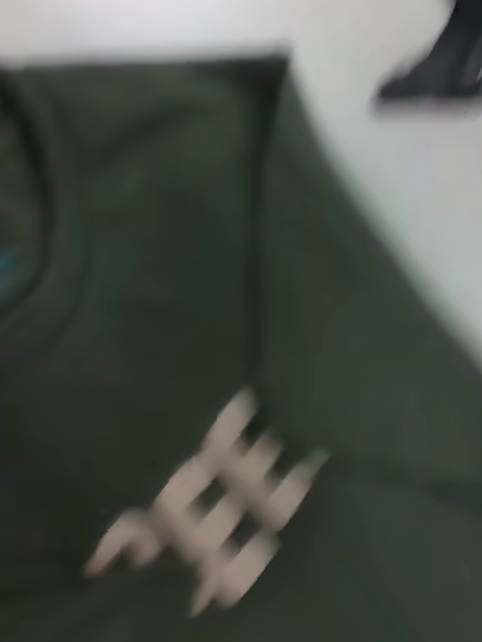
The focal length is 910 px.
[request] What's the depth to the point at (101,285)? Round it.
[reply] Around 16 inches.
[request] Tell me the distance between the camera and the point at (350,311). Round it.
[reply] Around 20 inches.
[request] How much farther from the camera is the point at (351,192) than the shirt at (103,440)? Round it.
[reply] Around 8 inches.
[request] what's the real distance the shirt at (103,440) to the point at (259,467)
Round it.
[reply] Around 3 inches.
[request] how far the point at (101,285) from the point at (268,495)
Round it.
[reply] Around 5 inches.
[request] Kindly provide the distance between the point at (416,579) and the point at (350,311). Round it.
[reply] Around 6 inches.
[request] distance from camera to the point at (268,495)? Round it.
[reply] Around 17 inches.
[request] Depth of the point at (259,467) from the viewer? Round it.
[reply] Around 17 inches.
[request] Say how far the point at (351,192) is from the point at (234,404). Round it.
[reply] Around 8 inches.
